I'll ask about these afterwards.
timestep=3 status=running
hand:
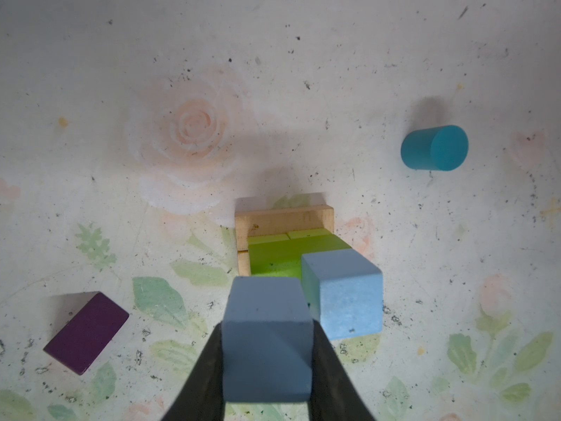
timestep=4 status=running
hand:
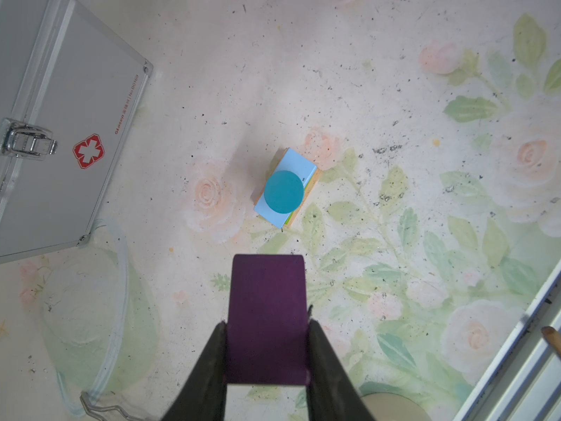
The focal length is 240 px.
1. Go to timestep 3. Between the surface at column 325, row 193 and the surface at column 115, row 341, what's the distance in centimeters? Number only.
20.1
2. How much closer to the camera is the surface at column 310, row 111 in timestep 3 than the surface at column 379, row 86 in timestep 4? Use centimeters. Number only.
9.8
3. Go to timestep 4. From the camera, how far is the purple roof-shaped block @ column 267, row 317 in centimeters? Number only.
8.8
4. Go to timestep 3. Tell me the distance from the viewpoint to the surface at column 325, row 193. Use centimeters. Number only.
19.3
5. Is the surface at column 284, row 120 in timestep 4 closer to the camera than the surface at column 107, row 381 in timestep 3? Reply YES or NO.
NO
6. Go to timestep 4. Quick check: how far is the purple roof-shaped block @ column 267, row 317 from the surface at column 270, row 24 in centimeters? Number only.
31.8
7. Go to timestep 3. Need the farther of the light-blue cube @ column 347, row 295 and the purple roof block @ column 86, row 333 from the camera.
purple roof block
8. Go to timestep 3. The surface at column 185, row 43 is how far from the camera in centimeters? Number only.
15.5
